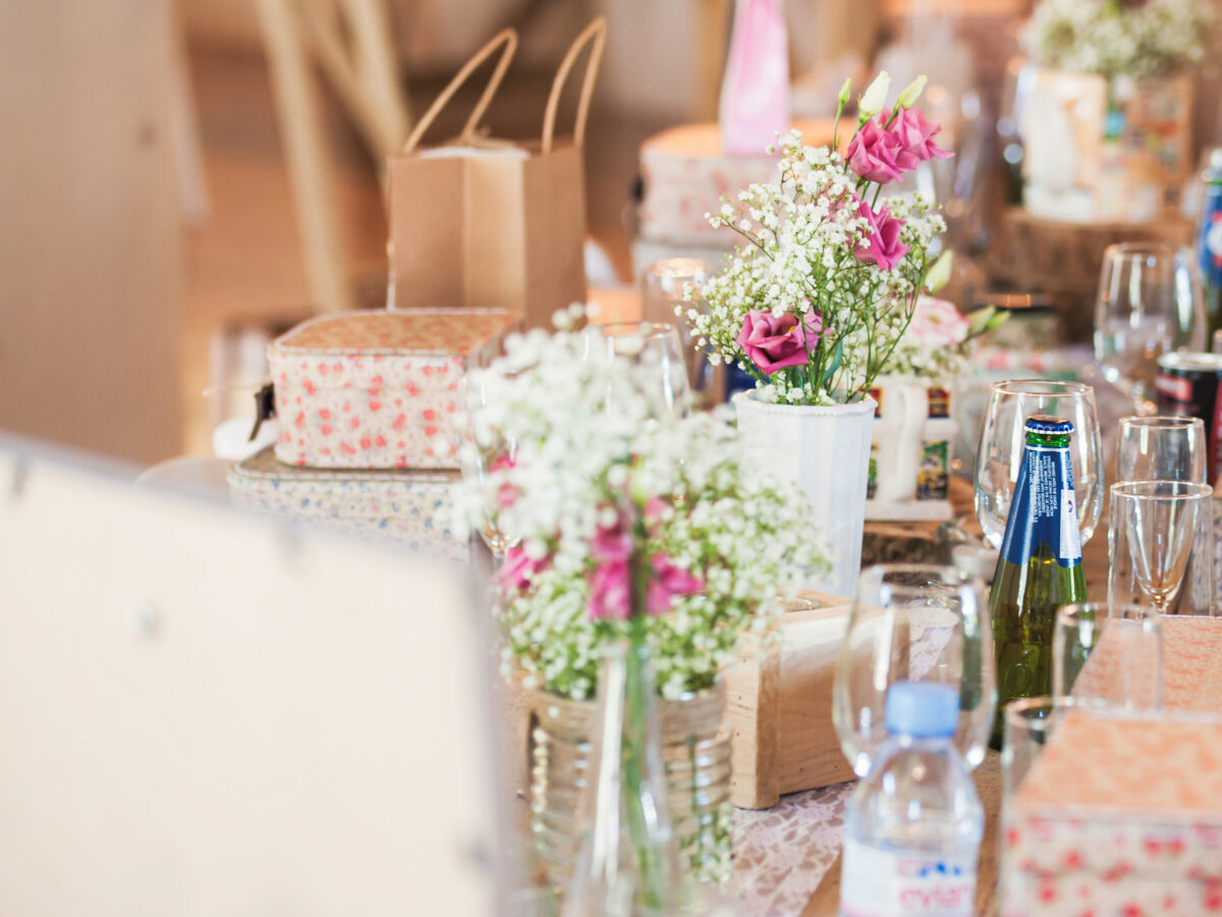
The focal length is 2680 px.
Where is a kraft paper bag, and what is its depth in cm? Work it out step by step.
Position in the image: (493, 206)
Edge pixels: (452, 305), (596, 22)
Size in pixels = sqrt((596 - 452)^2 + (305 - 22)^2) = 318 px
Real size ≈ 26.4 cm
Depth = focal length * real size / size in pixels = 2680 * 26.4 / 318 = 222.5 cm
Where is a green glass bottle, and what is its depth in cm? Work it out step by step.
Position in the image: (1036, 561)
Edge pixels: (999, 738), (1054, 419)
Size in pixels = sqrt((1054 - 999)^2 + (738 - 419)^2) = 324 px
Real size ≈ 21.5 cm
Depth = focal length * real size / size in pixels = 2680 * 21.5 / 324 = 177.8 cm
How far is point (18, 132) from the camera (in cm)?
293.7
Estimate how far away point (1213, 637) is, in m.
1.703
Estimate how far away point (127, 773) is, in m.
1.395
